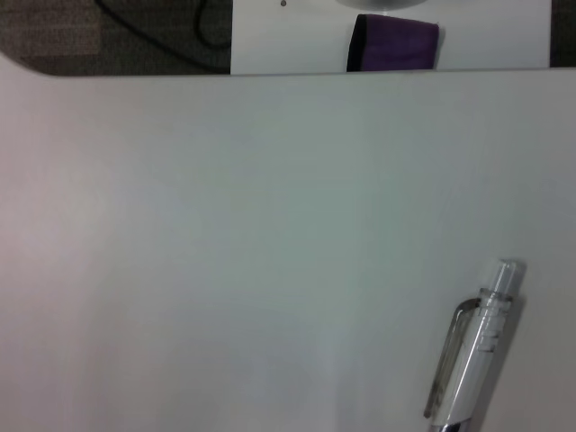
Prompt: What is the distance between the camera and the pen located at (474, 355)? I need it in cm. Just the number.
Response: 19.6

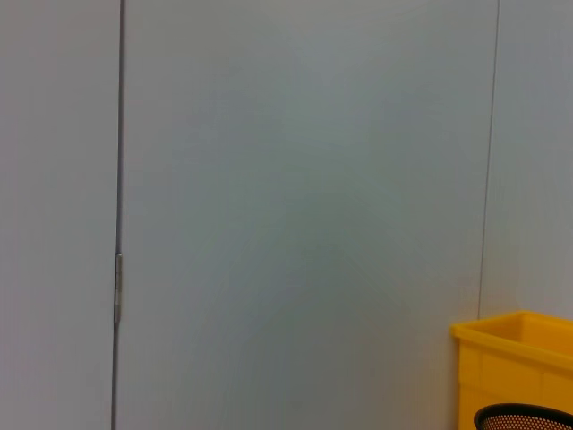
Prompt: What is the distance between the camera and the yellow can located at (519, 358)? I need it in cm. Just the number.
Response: 51.0

